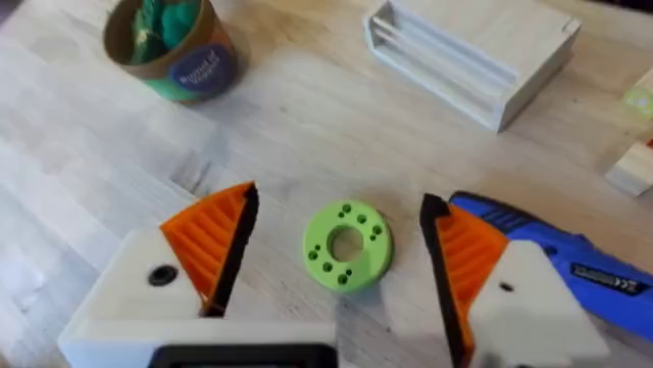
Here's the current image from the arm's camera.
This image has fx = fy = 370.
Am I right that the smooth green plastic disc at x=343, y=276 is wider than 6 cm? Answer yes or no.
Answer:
Yes
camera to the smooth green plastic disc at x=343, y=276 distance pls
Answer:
14.3 in
